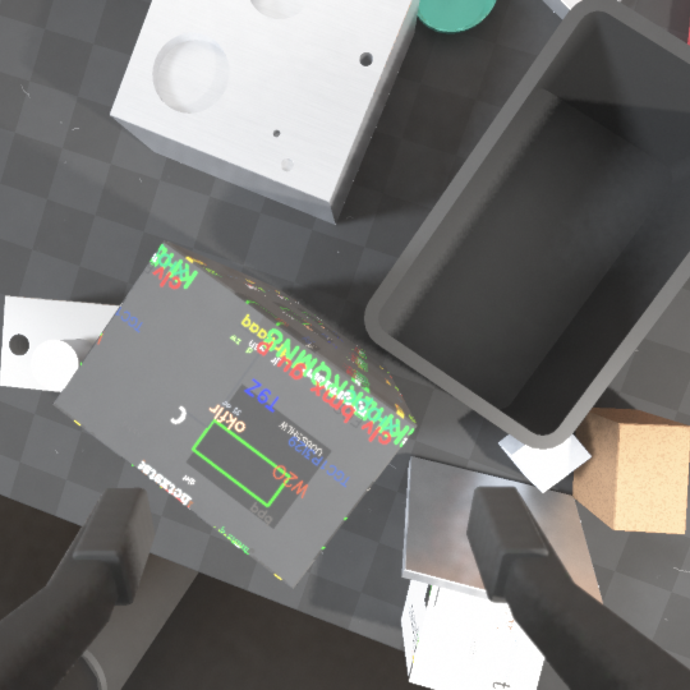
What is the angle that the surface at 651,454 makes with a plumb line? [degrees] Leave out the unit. 90
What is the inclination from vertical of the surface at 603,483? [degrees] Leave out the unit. 0
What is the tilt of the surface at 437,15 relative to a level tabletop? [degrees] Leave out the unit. 0
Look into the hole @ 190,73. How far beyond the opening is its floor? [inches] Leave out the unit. 0.3
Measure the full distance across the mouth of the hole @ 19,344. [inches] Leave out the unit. 0.6
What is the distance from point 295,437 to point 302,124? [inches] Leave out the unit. 9.4
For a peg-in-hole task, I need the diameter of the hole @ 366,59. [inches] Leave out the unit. 0.4
